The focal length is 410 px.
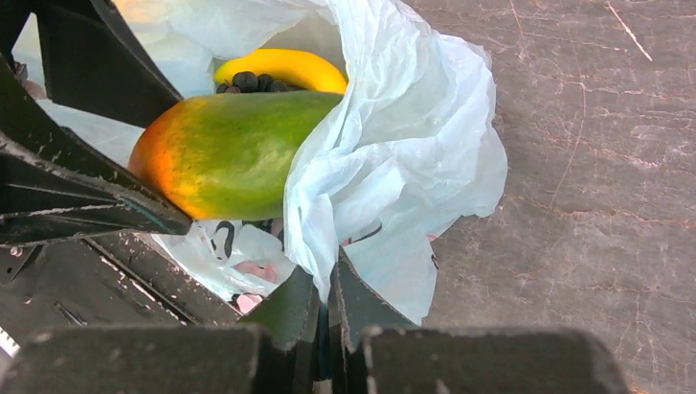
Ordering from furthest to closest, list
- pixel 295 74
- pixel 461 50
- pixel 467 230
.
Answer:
1. pixel 295 74
2. pixel 467 230
3. pixel 461 50

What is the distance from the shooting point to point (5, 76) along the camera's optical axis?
0.110 metres

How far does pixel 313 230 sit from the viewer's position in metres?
0.128

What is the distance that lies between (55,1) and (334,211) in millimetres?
138

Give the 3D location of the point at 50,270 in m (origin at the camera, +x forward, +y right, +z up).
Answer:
(0.404, -0.304, -0.075)

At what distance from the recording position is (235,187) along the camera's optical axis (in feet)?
0.580

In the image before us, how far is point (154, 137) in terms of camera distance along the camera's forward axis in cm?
18.3

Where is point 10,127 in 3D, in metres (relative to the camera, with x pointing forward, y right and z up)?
(0.113, -0.096, 0.020)

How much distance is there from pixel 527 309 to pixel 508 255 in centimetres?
4.3

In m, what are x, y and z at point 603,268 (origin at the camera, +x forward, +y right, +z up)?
(0.321, 0.194, -0.055)

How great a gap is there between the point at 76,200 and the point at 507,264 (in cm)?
29.8

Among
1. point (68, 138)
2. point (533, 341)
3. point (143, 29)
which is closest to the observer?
point (533, 341)

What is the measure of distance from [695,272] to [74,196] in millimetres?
395

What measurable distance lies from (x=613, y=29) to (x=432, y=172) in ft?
1.010

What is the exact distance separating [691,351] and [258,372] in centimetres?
37.2

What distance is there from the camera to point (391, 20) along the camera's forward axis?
18.3cm

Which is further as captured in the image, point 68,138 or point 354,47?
point 354,47

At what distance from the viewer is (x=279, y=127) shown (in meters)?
0.181

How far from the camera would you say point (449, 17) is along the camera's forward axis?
410mm

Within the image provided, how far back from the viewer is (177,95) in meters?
0.203

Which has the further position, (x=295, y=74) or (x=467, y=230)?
(x=295, y=74)

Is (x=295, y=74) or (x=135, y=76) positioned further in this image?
(x=295, y=74)

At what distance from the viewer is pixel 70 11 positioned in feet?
0.529
